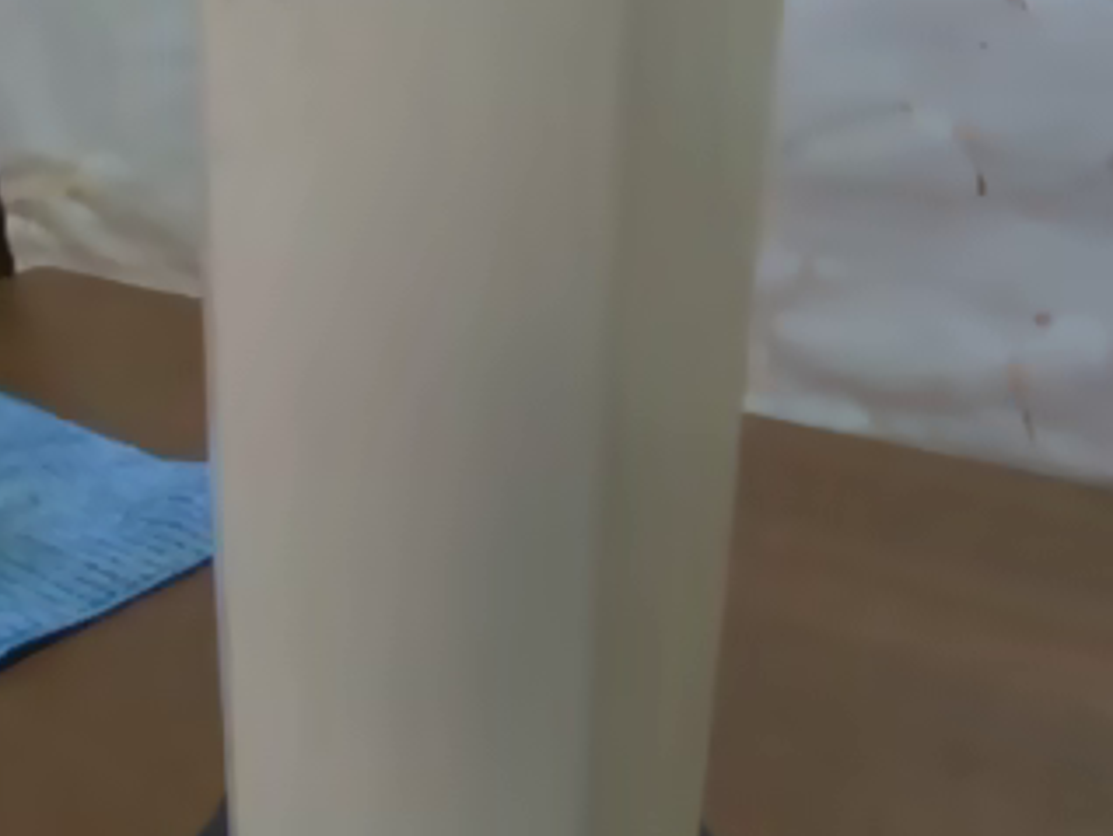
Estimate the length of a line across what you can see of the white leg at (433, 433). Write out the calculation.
Real size ≈ 2.7 cm
Endpoints: (215, 433), (736, 433)
Size in the image = 736 - 215 = 521 px
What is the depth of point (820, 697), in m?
0.35
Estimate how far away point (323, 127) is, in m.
0.05
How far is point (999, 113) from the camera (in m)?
0.43
